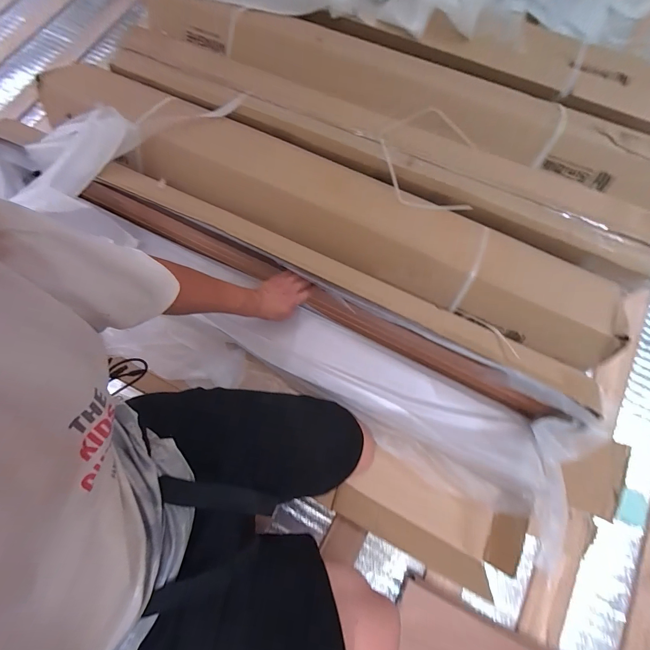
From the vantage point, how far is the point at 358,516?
68.1cm

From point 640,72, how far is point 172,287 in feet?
3.94

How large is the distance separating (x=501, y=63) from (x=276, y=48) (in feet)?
2.01

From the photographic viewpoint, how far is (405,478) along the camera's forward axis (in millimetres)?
738

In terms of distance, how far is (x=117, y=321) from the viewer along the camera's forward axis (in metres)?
0.37

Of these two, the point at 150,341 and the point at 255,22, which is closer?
the point at 150,341

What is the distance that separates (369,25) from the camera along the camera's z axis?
35.84 inches

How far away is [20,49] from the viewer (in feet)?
3.47

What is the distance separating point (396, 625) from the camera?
0.52m

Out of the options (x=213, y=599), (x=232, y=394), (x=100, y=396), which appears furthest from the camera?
(x=232, y=394)

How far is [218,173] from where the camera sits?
0.75 m

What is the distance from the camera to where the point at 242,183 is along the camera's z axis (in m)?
0.75

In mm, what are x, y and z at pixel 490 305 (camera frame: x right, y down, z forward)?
(355, -43, 710)

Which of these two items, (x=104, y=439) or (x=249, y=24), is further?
(x=249, y=24)

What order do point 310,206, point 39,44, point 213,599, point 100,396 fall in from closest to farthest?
point 100,396
point 213,599
point 310,206
point 39,44

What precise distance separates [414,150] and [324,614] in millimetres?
904

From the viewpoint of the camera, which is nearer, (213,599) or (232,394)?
(213,599)

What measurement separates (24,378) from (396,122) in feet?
2.78

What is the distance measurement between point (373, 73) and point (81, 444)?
0.92 metres

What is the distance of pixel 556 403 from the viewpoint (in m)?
0.59

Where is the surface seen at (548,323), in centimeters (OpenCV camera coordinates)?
(45.6, -0.5, 67.9)

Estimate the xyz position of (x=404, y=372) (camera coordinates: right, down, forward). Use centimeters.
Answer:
(18.5, 11.1, 77.2)

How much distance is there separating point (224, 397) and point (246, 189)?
480 mm
